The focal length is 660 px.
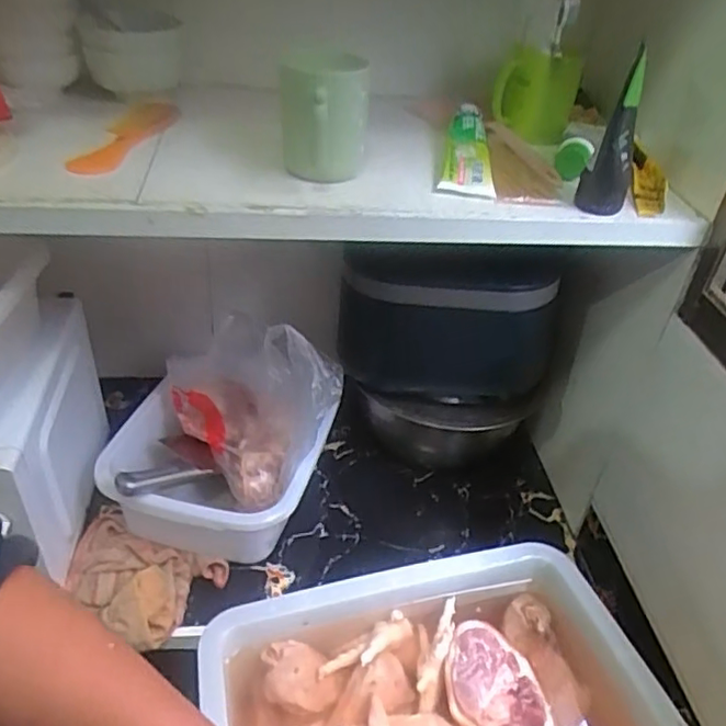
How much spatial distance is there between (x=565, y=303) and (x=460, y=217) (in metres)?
0.211

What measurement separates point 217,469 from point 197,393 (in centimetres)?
9.9

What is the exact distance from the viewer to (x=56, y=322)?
692mm

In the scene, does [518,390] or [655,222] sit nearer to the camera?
[655,222]

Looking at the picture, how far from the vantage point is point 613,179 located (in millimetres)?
519

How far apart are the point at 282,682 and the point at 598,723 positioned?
28.9 cm

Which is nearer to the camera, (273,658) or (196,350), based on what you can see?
(273,658)

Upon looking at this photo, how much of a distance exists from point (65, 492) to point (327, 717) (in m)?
0.369

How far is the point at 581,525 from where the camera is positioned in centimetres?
82.7

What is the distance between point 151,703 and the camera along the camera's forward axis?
0.361 m

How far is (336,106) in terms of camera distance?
1.557 feet

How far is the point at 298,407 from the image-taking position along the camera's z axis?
74.7cm

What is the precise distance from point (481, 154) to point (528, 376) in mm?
311

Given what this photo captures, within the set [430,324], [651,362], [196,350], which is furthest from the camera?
[196,350]

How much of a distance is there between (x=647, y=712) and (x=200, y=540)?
0.501m

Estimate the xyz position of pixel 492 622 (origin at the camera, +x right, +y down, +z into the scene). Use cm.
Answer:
(13.0, 25.9, 65.5)

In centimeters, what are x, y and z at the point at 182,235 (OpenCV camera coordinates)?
(-14.7, -10.4, 53.3)

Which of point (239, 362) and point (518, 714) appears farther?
point (239, 362)

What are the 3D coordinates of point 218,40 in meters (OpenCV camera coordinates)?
(-0.109, -0.244, 0.494)

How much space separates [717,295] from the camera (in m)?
0.574

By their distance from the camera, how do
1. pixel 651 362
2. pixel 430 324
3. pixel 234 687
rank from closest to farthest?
pixel 234 687
pixel 651 362
pixel 430 324

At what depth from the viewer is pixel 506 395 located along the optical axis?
2.620ft

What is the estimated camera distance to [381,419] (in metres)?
0.914
